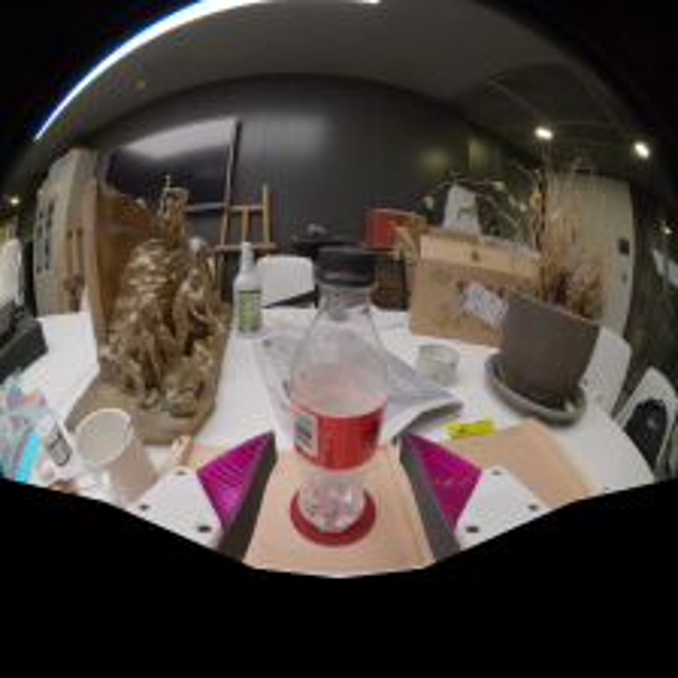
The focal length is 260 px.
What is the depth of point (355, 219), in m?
2.140
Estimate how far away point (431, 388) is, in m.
0.420
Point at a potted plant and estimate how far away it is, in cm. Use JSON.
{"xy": [552, 328], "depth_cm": 32.1}
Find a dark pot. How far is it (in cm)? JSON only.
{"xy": [546, 352], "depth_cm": 33.8}
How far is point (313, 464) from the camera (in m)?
0.161
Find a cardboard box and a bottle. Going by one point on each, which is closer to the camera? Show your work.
Cardboard box: pixel (446, 270), depth ≈ 62.7 cm
Bottle: pixel (340, 367), depth ≈ 13.7 cm
Depths: 13.7 < 62.7
Closer to the camera: bottle
